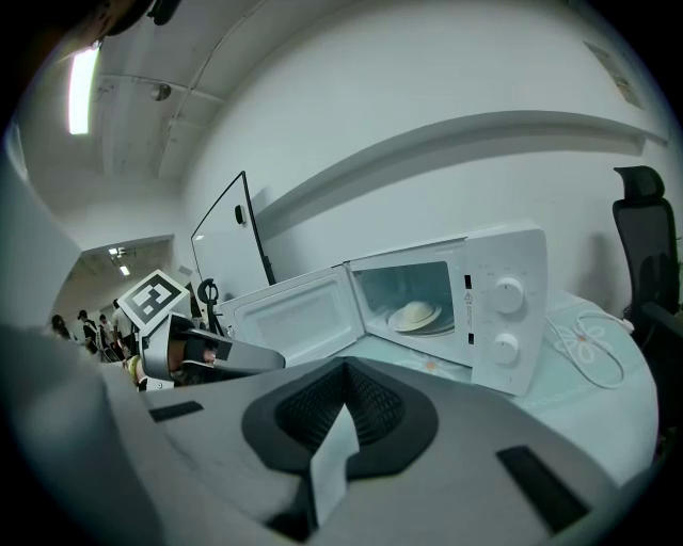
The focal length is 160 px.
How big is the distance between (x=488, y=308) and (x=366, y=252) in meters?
0.781

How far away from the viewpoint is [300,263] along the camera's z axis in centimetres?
113.8

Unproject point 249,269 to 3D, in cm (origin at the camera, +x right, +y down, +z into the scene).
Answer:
(-60.8, -3.3, 96.1)

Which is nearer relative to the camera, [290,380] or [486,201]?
[290,380]

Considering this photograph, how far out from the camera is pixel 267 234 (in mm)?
1212

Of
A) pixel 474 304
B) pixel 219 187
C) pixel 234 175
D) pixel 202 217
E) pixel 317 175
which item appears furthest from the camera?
pixel 202 217

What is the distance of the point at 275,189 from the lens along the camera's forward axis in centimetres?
91.7

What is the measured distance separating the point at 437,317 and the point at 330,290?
0.295m

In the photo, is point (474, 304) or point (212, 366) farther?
point (474, 304)

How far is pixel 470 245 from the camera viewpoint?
0.173 m

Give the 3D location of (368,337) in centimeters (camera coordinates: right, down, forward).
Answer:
(8.3, 20.6, 50.1)

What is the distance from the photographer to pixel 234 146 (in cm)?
102.9

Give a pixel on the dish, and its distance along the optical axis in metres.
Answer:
(415, 315), 0.396 metres

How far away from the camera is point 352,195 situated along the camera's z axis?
885 mm

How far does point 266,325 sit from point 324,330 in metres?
0.167

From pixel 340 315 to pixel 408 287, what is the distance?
0.307 m

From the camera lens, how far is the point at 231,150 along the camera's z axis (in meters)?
1.059

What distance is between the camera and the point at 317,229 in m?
1.024
